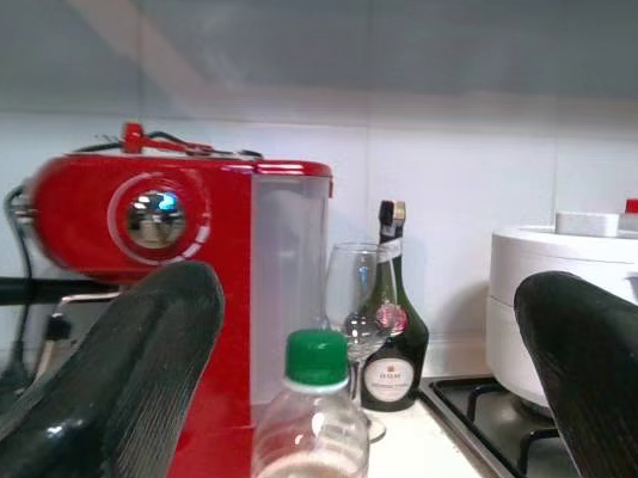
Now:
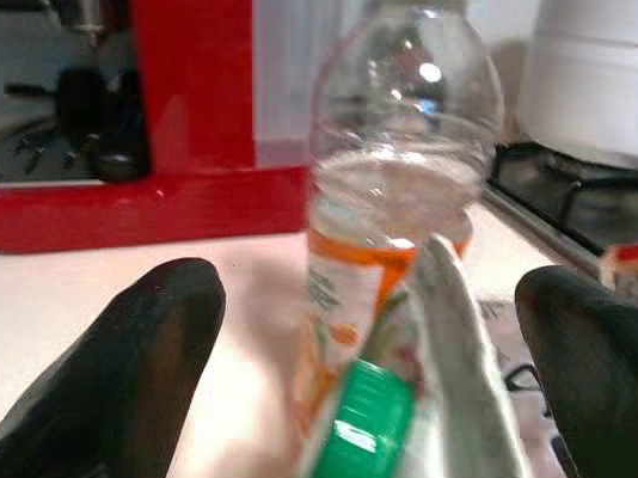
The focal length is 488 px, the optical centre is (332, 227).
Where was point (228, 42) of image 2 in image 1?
[232, 337]
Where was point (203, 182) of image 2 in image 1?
[209, 439]
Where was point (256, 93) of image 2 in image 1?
[252, 370]
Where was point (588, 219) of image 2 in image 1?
[544, 467]
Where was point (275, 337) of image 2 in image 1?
out of view
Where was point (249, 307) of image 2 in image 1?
out of view
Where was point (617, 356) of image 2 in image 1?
on the gripper
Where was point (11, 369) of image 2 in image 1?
out of view
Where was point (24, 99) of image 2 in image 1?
hidden
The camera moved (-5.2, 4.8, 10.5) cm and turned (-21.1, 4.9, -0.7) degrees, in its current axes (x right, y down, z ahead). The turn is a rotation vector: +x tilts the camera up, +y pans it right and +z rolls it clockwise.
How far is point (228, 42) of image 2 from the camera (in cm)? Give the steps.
Same point in image 1: (232, 337)
Lens distortion: small
Without the rotation = (232, 337) rotated by (21.1, -4.9, 0.7) degrees = (189, 154)
Parallax in y = 154 - 42 = 112 px
Pixels from centre = 154 - 227 = -73 px
Depth = (focal length * move down - pixels from centre * move ahead) / parallax = (488 * 4.8 - (-73) * 10.5) / 112 = (2342.4 - (-766.5)) / 112 = 3108.9 / 112 = 27.8 cm
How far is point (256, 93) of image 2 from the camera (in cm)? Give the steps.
Same point in image 1: (252, 370)
Lens distortion: small
Without the rotation = (252, 370) rotated by (21.1, -4.9, 0.7) degrees = (211, 186)
Parallax in y = 186 - 93 = 93 px
Pixels from centre = 186 - 227 = -41 px
Depth = (focal length * move down - pixels from centre * move ahead) / parallax = (488 * 4.8 - (-41) * 10.5) / 93 = (2342.4 - (-430.5)) / 93 = 2772.9 / 93 = 29.8 cm
